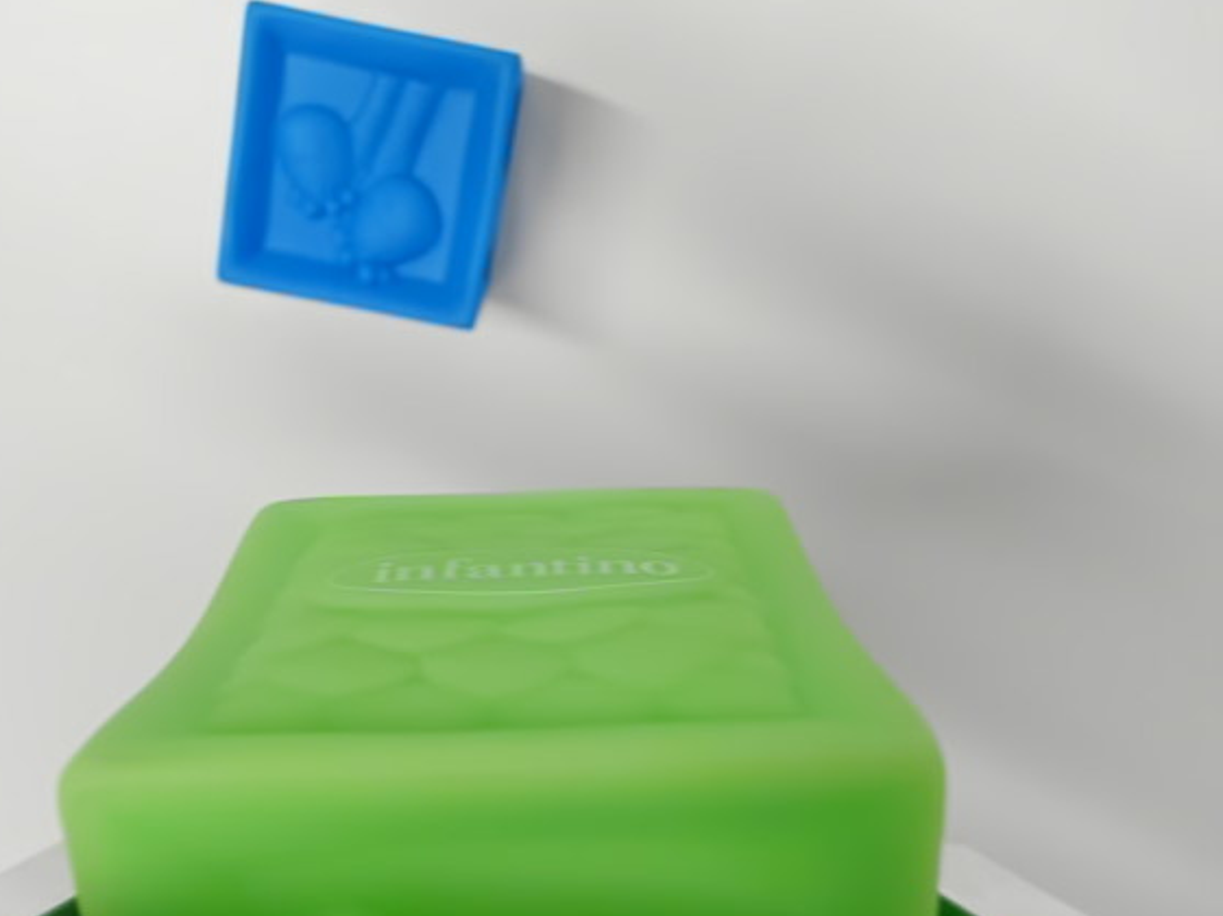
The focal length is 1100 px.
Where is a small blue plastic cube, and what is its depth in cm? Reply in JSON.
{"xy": [373, 129], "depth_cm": 21.9}
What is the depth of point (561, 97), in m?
0.26
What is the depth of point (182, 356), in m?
0.28
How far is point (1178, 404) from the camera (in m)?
0.28
